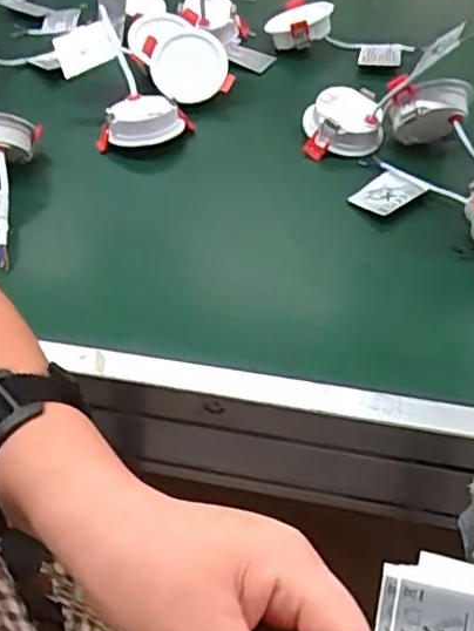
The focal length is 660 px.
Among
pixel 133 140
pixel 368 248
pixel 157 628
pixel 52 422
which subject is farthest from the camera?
pixel 133 140

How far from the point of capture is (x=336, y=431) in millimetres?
420

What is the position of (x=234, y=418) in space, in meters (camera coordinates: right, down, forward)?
(-0.002, 0.068, 0.433)

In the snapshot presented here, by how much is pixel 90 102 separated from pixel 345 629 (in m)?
0.550

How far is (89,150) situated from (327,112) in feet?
0.726

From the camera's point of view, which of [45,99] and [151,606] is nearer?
[151,606]

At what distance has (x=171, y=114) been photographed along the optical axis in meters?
0.606

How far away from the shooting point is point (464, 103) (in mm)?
565

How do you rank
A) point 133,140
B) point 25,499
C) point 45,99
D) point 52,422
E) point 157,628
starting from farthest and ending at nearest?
point 45,99, point 133,140, point 52,422, point 25,499, point 157,628

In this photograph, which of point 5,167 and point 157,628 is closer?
point 157,628

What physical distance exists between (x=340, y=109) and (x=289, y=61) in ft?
0.491

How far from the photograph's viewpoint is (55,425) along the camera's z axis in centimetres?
27.6

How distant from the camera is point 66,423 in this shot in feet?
0.920

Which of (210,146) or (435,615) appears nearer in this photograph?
(435,615)

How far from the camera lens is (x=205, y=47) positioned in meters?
0.663

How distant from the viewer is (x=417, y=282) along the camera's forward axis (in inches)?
20.40

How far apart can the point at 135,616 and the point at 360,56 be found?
0.657 m

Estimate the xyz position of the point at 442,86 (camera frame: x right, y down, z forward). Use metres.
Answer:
(0.169, -0.188, 0.558)

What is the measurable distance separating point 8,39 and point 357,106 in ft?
1.409

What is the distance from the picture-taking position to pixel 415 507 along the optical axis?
48.1 cm

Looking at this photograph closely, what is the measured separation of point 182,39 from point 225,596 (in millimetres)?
591

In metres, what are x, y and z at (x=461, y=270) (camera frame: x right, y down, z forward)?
(0.172, -0.034, 0.516)

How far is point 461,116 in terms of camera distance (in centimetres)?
56.6
